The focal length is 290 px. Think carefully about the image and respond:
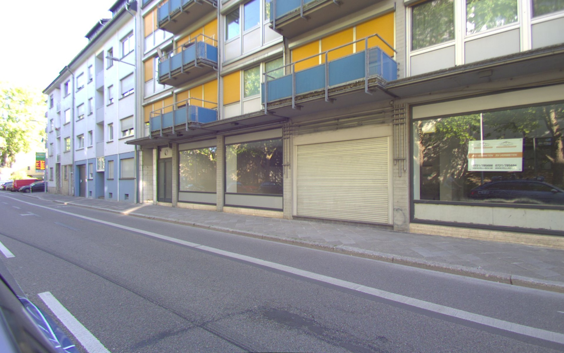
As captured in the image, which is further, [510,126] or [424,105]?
[510,126]

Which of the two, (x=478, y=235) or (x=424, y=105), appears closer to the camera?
(x=478, y=235)

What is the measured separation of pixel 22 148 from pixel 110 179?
71156 millimetres

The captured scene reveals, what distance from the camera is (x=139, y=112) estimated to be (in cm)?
1865

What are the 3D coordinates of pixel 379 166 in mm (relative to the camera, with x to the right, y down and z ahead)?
(2927, -247, 8430)

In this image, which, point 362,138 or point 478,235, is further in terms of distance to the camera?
point 362,138

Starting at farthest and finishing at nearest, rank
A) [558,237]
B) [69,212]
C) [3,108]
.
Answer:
[3,108], [69,212], [558,237]

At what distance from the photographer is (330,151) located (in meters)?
9.51

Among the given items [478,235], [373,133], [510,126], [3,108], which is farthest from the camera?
[3,108]

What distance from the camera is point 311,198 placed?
1000cm

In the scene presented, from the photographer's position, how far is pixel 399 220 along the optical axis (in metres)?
7.90

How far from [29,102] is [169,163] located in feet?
275

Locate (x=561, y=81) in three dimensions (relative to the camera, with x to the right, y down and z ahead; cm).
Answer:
(572, -183, 590)

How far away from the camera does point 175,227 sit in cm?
1034

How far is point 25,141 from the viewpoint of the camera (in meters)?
73.9

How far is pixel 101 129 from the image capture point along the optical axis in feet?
82.2

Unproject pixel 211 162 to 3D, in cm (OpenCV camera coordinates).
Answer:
(-394, -77, 1743)

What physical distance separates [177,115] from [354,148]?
8062 millimetres

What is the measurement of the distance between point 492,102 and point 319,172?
4894 mm

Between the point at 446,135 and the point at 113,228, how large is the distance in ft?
42.5

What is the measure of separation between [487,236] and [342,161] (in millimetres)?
4132

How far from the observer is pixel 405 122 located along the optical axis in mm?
7853

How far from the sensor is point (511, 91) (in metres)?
6.46
